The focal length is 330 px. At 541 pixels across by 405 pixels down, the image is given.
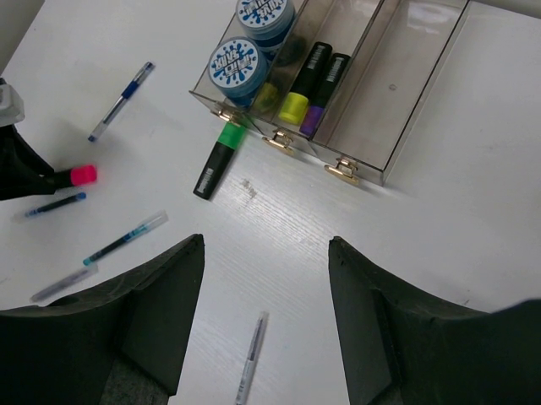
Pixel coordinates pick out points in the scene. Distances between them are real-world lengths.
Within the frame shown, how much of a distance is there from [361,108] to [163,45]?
0.316m

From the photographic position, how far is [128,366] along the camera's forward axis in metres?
0.076

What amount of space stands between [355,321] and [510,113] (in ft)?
1.150

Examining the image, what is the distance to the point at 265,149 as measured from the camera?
415 mm

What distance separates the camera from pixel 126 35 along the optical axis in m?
0.522

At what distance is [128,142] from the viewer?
18.94 inches

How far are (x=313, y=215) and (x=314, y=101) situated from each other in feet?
0.436

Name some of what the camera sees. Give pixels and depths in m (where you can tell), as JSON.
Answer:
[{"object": "purple-capped highlighter", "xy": [314, 118]}, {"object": "yellow-capped highlighter", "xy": [296, 105], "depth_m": 0.392}]

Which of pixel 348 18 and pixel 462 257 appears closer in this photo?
pixel 462 257

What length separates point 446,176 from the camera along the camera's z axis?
1.139 feet

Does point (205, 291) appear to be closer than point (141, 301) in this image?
No

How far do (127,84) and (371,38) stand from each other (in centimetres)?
36.1

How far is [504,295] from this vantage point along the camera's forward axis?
0.312m

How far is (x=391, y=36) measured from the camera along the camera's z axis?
39.2 centimetres

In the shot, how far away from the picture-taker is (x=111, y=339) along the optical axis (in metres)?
0.068

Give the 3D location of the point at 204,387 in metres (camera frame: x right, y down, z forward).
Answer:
(-0.086, 0.219, 0.383)

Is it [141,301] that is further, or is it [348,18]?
[348,18]

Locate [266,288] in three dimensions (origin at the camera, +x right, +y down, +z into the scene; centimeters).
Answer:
(-1.3, 10.2, 38.2)
